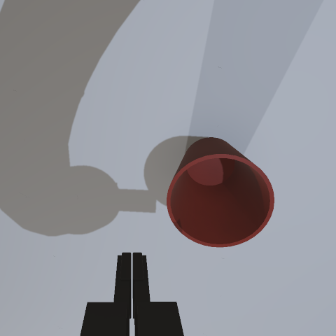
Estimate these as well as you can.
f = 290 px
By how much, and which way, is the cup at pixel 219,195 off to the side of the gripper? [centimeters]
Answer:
8.8 centimeters to the right
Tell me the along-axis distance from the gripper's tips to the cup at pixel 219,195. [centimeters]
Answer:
12.7 centimeters
